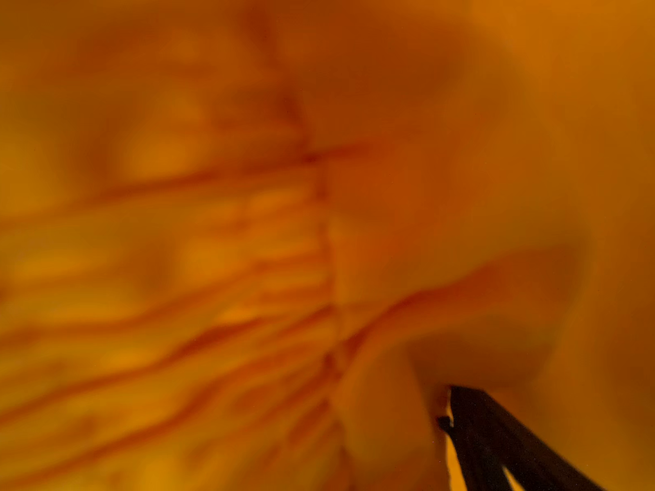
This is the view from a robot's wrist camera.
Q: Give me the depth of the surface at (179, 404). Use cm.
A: 9.9 cm
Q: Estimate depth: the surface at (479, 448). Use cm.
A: 8.2 cm
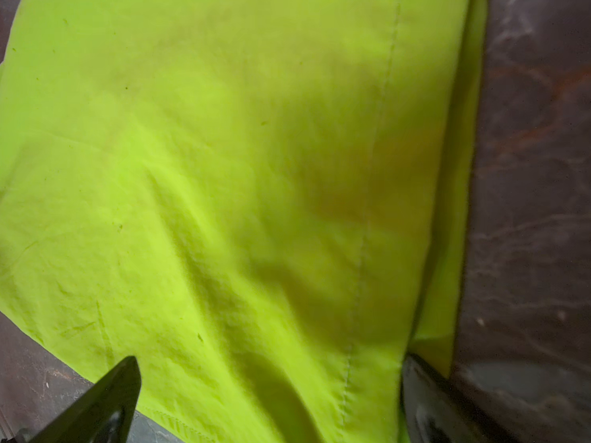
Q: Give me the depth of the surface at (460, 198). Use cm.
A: 9.0 cm
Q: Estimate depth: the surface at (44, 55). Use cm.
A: 19.1 cm
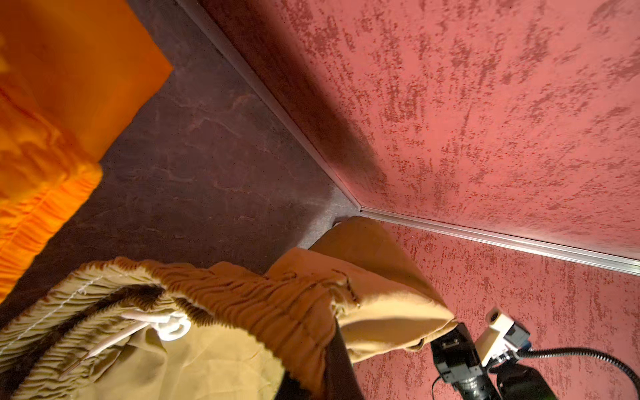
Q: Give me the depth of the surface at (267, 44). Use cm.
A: 28.6 cm
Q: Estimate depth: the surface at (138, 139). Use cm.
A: 21.5 cm
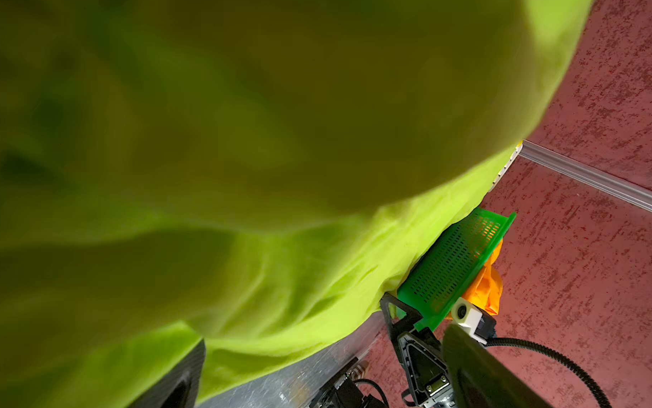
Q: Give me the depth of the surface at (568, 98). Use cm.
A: 50.9 cm
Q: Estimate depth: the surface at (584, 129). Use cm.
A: 55.7 cm
